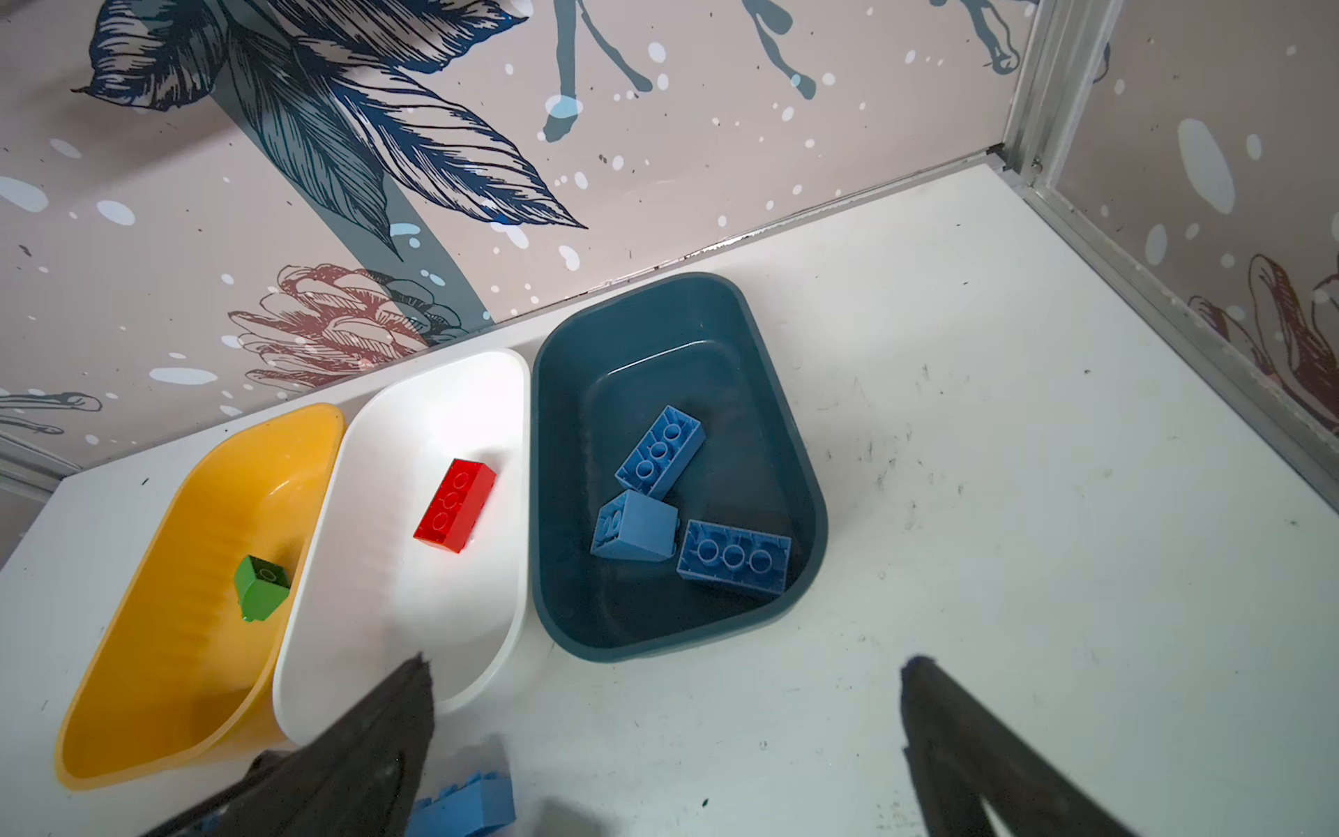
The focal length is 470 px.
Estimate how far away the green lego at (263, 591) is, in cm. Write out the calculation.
Actual span ≈ 4.4 cm
Edges: (256, 557), (269, 614)
Apparent span = √((269 − 256)² + (614 − 557)²) = 58 px
Distance from the camera = focal length × actual span ÷ apparent span = 470 × 4.4 ÷ 58 = 35.7 cm
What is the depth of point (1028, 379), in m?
0.31
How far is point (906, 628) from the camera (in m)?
0.26
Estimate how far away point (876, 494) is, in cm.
29.9
